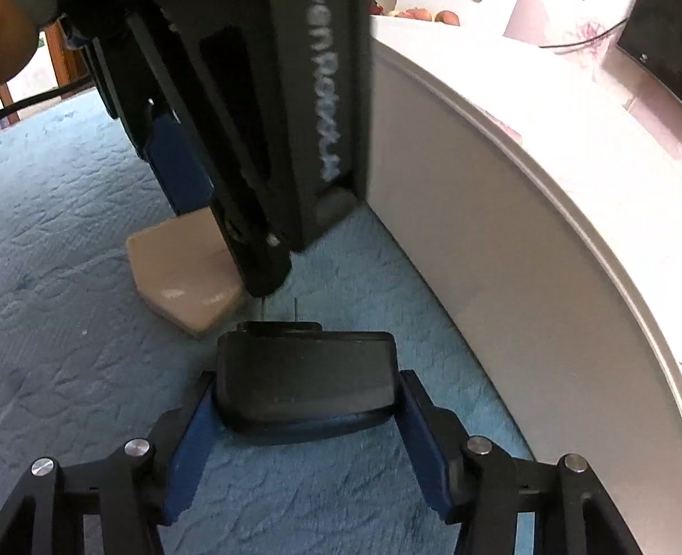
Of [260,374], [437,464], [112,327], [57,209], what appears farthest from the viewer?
[57,209]

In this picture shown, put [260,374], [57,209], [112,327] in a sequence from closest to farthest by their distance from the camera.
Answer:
1. [260,374]
2. [112,327]
3. [57,209]

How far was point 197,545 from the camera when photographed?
3.26 inches

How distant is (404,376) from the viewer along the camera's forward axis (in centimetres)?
11.0

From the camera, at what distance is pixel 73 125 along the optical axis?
0.589 feet

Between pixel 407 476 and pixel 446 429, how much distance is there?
44 mm

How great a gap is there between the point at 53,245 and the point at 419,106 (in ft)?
0.589

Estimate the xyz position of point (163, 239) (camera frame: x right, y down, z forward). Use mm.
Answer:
(-64, -14, 113)

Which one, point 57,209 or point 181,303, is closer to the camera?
point 181,303

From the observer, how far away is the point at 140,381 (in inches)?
4.30

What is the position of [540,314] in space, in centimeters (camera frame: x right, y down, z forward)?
(6.9, 1.2, 10.5)

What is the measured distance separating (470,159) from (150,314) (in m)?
0.133

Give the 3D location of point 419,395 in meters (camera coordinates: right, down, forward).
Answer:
(0.024, 0.035, 0.099)

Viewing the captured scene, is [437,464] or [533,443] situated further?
[533,443]

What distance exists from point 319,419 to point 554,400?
0.293ft

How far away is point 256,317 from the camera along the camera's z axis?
0.439 feet

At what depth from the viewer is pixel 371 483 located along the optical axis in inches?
4.23

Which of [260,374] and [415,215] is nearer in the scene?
[260,374]

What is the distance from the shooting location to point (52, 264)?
0.406 feet

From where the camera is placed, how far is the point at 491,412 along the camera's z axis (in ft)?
0.430

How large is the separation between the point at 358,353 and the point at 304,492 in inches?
2.06

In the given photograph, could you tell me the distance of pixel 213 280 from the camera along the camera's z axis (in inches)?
4.42

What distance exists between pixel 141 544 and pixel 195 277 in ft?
0.287
